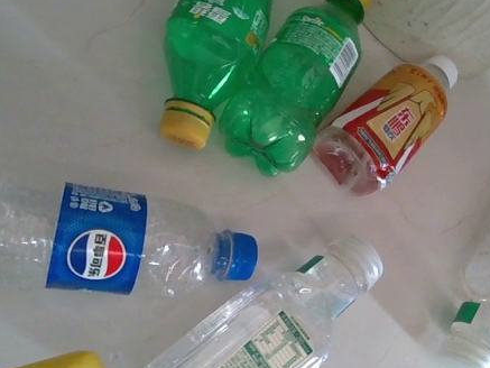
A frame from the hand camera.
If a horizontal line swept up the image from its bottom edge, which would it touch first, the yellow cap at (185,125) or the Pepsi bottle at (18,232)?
The Pepsi bottle
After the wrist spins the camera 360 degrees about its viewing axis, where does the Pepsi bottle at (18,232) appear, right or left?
Left
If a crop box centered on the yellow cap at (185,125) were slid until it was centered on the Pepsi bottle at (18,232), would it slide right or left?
Left
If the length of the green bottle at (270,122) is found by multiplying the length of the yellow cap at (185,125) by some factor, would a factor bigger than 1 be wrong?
No
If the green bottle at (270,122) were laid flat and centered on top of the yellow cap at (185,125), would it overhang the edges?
Yes
